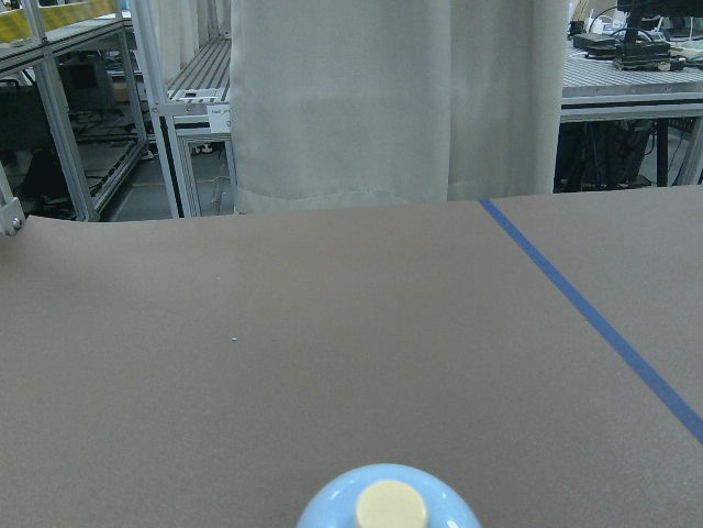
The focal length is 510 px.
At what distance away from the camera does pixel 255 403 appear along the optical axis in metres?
0.240

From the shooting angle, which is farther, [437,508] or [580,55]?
[580,55]

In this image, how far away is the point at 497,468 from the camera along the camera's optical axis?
0.676 feet

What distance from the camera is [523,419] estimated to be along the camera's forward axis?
228 mm

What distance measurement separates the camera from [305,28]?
2.871 feet

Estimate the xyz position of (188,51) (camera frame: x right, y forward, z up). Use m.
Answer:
(-0.436, 1.361, 0.574)

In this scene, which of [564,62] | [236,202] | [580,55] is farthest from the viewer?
[580,55]

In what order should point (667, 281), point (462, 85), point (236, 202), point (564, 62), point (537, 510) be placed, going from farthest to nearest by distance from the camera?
1. point (236, 202)
2. point (462, 85)
3. point (564, 62)
4. point (667, 281)
5. point (537, 510)

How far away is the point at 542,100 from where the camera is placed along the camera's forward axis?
0.916 m

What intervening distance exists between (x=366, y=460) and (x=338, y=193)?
2.829 ft

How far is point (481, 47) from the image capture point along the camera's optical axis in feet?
3.048

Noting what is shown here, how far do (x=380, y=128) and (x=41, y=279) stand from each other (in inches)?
28.96

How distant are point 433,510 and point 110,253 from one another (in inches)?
12.01

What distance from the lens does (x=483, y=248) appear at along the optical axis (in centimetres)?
36.9

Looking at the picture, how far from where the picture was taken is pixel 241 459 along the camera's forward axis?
212mm

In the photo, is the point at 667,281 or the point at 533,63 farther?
the point at 533,63

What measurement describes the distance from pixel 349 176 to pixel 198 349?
78.8 centimetres

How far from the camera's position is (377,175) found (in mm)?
1020

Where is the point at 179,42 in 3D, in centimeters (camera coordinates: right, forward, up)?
(-41.7, 123.5, 54.2)

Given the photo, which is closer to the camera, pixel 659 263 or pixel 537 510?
pixel 537 510

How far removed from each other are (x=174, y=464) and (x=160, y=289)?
0.143 meters

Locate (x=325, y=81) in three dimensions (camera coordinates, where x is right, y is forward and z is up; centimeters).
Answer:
(-4.7, 92.5, 33.4)

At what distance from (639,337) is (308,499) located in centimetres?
19.8
